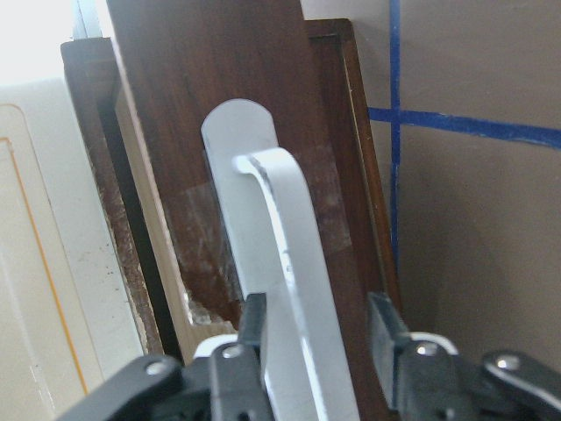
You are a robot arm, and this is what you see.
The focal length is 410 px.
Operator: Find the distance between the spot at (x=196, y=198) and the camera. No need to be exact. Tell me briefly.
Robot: Somewhere near 155 mm.
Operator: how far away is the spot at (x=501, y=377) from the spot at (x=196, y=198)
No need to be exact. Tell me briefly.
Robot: approx 112 mm
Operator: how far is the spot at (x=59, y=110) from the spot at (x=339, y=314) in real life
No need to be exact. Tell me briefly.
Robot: Around 200 mm.
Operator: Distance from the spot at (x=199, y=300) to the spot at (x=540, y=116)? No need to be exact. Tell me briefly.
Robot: Around 184 mm.
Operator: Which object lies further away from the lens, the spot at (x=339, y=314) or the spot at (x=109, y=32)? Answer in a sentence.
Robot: That would be the spot at (x=339, y=314).
